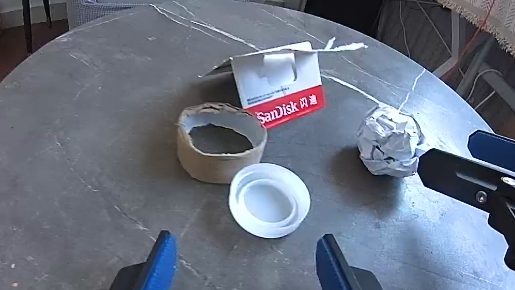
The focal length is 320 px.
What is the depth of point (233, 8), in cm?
34.6
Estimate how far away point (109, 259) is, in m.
0.13
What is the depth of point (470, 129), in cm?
26.8
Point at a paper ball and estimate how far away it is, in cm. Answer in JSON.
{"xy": [389, 147], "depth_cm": 17.4}
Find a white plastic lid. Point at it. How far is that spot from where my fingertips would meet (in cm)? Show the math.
Where the fingertips would meet: at (243, 241), depth ≈ 13.1 cm
White plastic lid: at (269, 200), depth ≈ 16.3 cm
Forward = object depth - fingertip depth = 16.3 - 13.1 = 3.2 cm
Right of the fingertips ≈ 1.3 cm
Down from the fingertips ≈ -1.3 cm
Straight-line distance = √(forward² + right² + down²) = √(3.2² + 1.3² + (-1.3)²) = 3.7 cm
